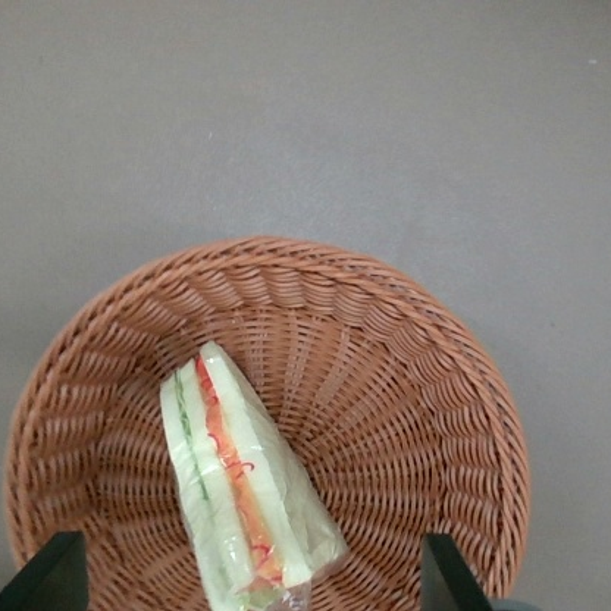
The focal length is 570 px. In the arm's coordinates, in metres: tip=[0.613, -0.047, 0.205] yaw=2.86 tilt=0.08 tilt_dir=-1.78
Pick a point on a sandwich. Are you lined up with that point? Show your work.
Sandwich: pixel (240, 507)
Spot straight below the gripper: (276, 443)
Error right in the image ~ -0.016 m
Error up in the image ~ -0.023 m
Image right, in the arm's axes = (cos(yaw), sin(yaw)) = (cos(2.86), sin(2.86)) = (-0.961, 0.278)
Image up, in the arm's axes = (-sin(yaw), cos(yaw)) = (-0.278, -0.961)
Move = error right * image right + error up * image up = -0.016 * (-0.961, 0.278) + (-0.023) * (-0.278, -0.961) = (0.022, 0.018) m
Target = tip + move = (0.613, -0.047) + (0.022, 0.018) = (0.635, -0.029) m
Length of the move = sqrt(0.022**2 + 0.018**2) = 0.028 m
Lined up (within 0.02 m)? 0.028 >= 0.02, so no
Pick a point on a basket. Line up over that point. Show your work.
Basket: pixel (414, 382)
Spot straight below the gripper: (276, 443)
Error right in the image ~ 0.081 m
Error up in the image ~ 0.021 m
Image right, in the arm's axes = (cos(yaw), sin(yaw)) = (cos(2.86), sin(2.86)) = (-0.961, 0.278)
Image up, in the arm's axes = (-sin(yaw), cos(yaw)) = (-0.278, -0.961)
Move = error right * image right + error up * image up = 0.081 * (-0.961, 0.278) + 0.021 * (-0.278, -0.961) = (-0.084, 0.002) m
Target = tip + move = (0.613, -0.047) + (-0.084, 0.002) = (0.529, -0.045) m
Length of the move = sqrt((-0.084)**2 + 0.002**2) = 0.084 m
Lined up before the move (within 0.02 m)? 0.084 >= 0.02, so no
